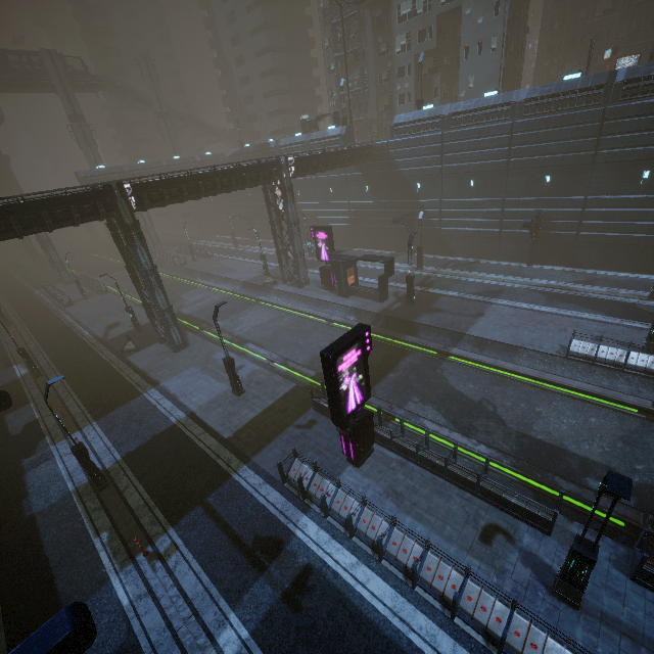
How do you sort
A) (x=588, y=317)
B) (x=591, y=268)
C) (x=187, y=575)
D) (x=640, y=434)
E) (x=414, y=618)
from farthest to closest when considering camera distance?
(x=591, y=268), (x=588, y=317), (x=640, y=434), (x=187, y=575), (x=414, y=618)

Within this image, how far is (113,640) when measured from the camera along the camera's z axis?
32.3 ft

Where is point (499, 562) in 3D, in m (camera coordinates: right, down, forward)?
(5.39, 7.37, 10.23)

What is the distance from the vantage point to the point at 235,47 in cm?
5975

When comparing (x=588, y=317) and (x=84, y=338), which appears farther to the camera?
(x=84, y=338)

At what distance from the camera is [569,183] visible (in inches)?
1040

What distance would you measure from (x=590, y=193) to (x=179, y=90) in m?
85.1

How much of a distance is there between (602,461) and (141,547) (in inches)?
731

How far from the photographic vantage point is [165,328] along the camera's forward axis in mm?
23984

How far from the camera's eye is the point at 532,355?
19.4 metres

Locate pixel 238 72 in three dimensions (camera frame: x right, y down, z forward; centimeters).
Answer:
(-1671, -4819, 6181)

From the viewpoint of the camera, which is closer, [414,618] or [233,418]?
[414,618]

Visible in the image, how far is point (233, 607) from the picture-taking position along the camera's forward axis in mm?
10156

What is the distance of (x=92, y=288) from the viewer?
42.5 meters

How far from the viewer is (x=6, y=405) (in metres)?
13.9

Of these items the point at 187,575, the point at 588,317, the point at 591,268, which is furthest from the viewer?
the point at 591,268

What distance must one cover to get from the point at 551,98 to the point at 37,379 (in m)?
44.4

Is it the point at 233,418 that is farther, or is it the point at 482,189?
the point at 482,189

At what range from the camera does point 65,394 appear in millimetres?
22031

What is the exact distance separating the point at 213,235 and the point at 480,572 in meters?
67.8

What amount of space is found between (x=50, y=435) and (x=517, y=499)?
921 inches

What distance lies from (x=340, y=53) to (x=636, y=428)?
53658 millimetres

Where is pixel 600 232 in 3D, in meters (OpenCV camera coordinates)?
(22.14, -7.66, 26.48)
